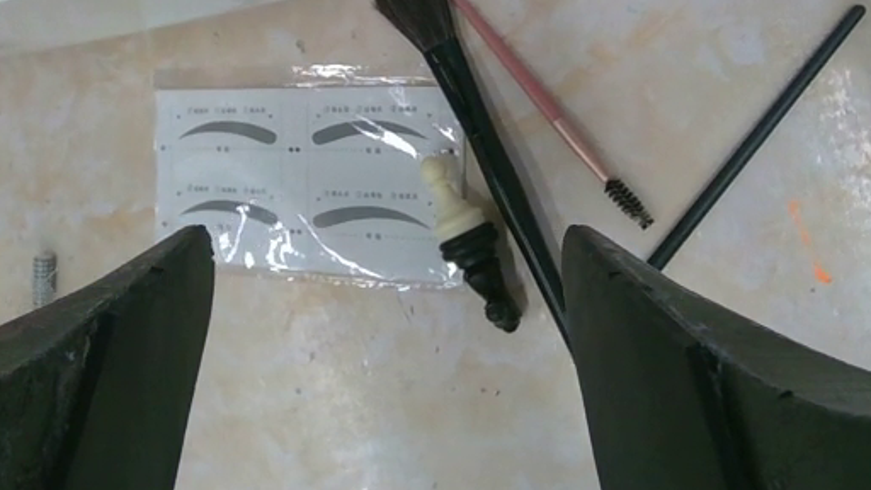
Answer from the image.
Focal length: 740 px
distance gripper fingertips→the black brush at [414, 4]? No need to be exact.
Around 16 centimetres, I'd say.

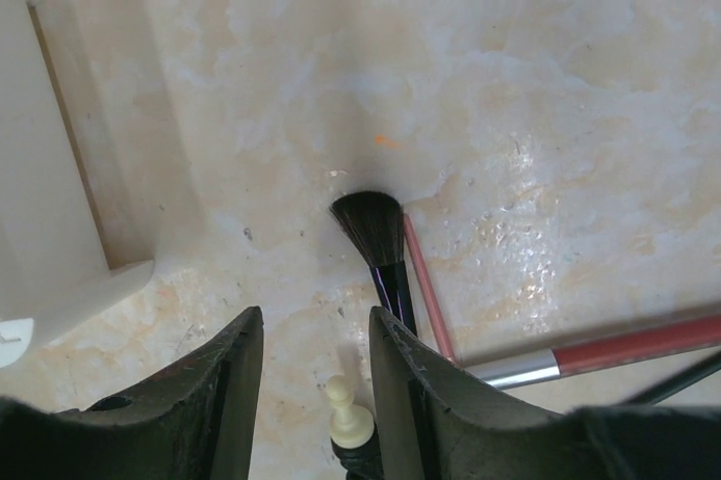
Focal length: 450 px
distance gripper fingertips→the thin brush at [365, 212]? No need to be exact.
Around 6 centimetres, I'd say.

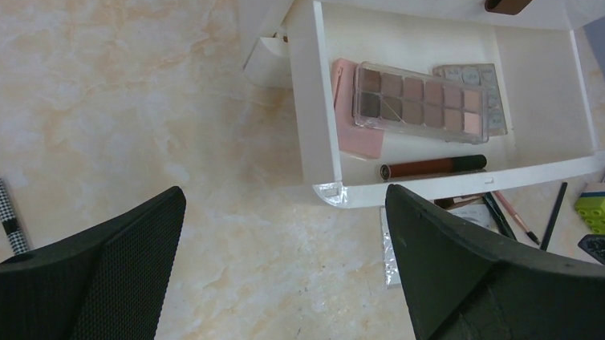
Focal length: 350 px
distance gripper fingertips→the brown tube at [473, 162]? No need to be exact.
Around 23 centimetres, I'd say.

